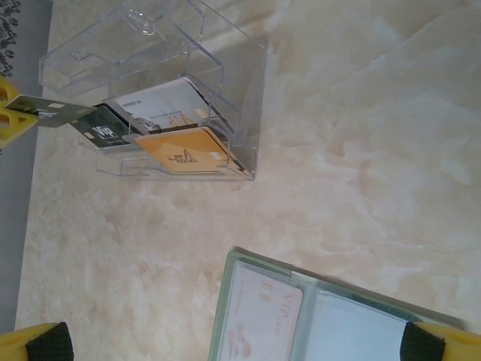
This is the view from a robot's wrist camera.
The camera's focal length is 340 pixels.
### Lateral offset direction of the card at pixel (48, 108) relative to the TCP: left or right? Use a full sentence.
Horizontally, the card at pixel (48, 108) is offset from the gripper to the left.

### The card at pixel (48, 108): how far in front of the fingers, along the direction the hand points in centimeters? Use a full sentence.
The forward offset of the card at pixel (48, 108) from the gripper's fingertips along the gripper's axis is 21.6 cm.

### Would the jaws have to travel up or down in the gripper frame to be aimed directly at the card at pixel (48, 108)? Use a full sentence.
In gripper coordinates, pointing straight at the card at pixel (48, 108) requires the gripper to move up.

